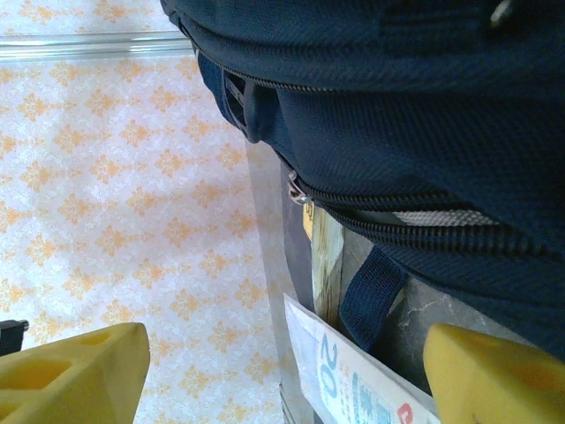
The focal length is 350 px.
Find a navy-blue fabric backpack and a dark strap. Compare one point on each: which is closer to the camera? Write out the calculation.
Navy-blue fabric backpack: at (412, 114), depth: about 6.3 cm
Dark strap: at (373, 289), depth: about 15.1 cm
Depths: 6.3 < 15.1
Closer to the camera: navy-blue fabric backpack
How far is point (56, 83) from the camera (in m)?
0.69
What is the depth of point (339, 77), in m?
0.07
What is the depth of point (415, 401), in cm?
11.8
